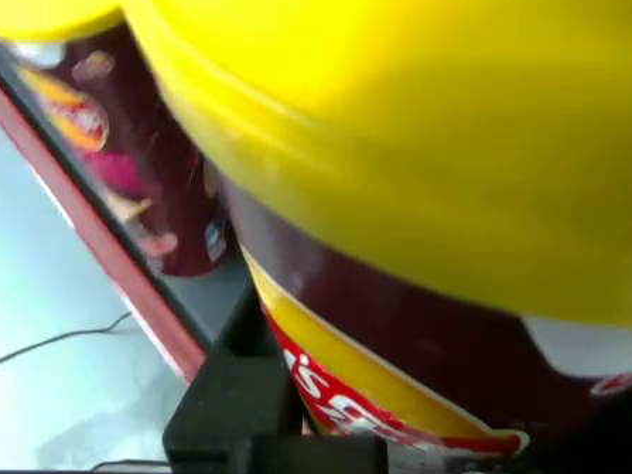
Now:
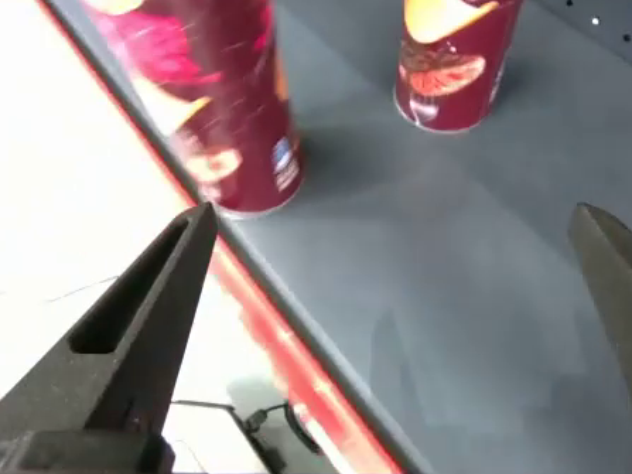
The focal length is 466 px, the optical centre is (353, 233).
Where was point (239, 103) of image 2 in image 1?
[176, 202]
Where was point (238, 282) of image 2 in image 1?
[177, 335]
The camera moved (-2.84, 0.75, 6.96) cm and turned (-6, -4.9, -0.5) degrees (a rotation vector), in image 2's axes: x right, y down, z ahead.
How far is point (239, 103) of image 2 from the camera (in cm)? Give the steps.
In image 1: (176, 202)
Lens distortion: small
With the camera's turn undone = (176, 202) rotated by (6, 4.9, 0.5) degrees = (219, 153)
Disparity in y = 153 - 103 = 50 px
Pixels from centre = 153 - 233 = -80 px
Depth = (focal length * move down - pixels from centre * move ahead) / disparity = (466 * 0.75 - (-80) * 6.96) / 50 = (349.5 - (-556.8)) / 50 = 906.3 / 50 = 18.1 cm
